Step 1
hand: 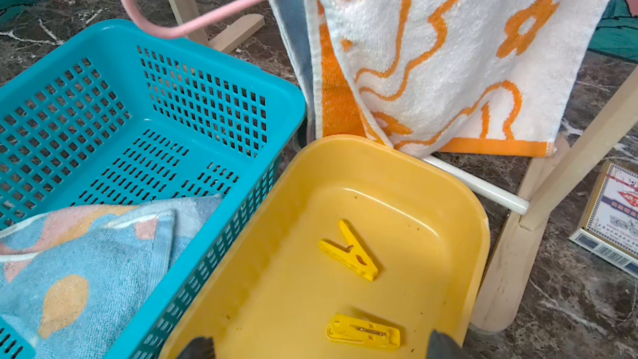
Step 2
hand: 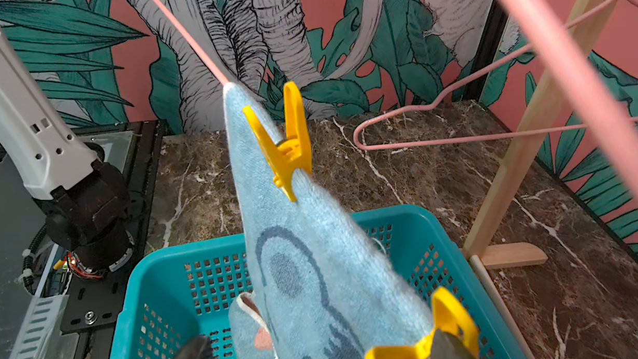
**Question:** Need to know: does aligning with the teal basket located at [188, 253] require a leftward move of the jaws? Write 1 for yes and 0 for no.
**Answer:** 1

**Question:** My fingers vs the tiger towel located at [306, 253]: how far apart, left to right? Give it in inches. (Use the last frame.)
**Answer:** Left 0.2 in.

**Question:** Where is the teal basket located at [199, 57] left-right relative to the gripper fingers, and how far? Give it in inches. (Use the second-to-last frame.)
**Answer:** Left 4.3 in.

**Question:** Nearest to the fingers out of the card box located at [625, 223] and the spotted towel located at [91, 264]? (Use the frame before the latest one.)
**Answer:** The spotted towel.

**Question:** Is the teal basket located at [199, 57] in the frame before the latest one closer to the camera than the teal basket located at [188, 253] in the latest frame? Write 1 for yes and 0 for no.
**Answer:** 1

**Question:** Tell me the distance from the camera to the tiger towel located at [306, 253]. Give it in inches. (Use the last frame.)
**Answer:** Roughly 6.7 in.

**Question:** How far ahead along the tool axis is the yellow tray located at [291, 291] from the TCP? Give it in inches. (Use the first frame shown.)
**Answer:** Roughly 6.1 in.

